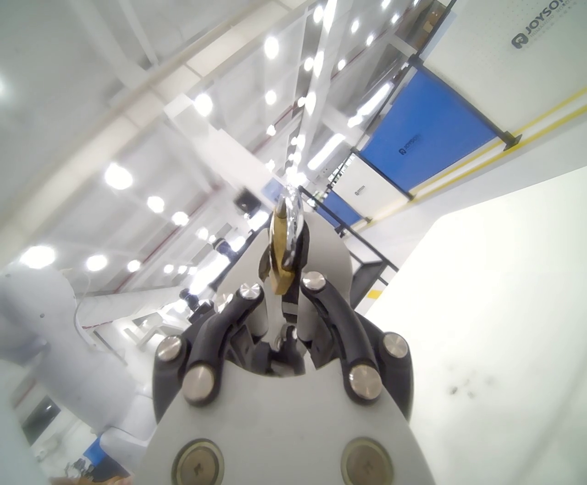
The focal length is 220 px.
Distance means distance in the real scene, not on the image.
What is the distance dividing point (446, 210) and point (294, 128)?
15.521 feet

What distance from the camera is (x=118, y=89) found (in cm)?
264.9

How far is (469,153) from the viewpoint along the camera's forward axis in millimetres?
2196

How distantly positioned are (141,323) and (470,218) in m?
7.289

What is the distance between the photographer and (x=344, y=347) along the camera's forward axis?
0.070m

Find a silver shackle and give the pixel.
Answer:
(289, 214)

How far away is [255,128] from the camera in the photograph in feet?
15.569

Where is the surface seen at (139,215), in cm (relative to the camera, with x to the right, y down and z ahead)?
(-280.6, -35.6, 410.8)

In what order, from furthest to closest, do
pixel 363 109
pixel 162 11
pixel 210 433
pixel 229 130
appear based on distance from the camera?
pixel 363 109 > pixel 229 130 > pixel 162 11 > pixel 210 433

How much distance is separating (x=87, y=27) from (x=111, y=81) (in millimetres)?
624

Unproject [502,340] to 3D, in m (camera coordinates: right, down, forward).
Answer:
(0.270, 0.132, 0.255)

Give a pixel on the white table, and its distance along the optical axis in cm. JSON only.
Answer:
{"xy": [504, 276], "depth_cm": 31.8}

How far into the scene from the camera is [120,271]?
186.50 inches

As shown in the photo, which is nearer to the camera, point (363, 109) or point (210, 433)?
point (210, 433)

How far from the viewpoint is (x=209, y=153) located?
3.054 metres

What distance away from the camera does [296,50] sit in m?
3.993

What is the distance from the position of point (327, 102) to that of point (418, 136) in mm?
3775

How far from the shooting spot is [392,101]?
2286 mm

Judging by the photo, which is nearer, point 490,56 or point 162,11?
point 490,56
